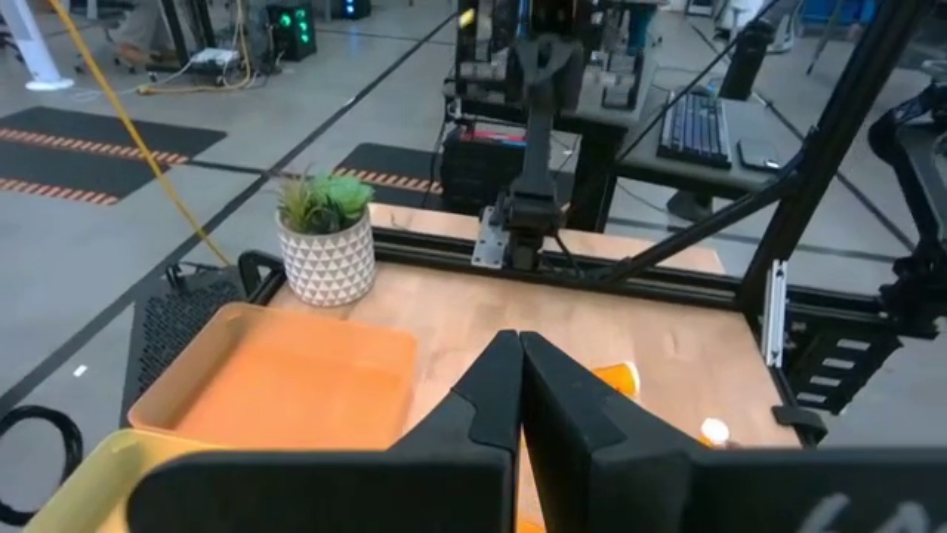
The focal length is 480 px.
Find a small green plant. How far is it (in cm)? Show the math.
Pixel: (323, 200)
Edge pixels: (280, 204), (367, 204)
Span in pixels = 367 - 280 = 87 px
Actual span ≈ 11.5 cm
Distance from the camera = focal length * actual span / span in pixels = 480 * 11.5 / 87 = 63.4 cm
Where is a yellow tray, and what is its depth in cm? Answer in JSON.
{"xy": [83, 510], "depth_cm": 42.5}
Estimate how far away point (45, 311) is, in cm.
180.9
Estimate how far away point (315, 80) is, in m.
4.052
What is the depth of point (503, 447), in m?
0.059
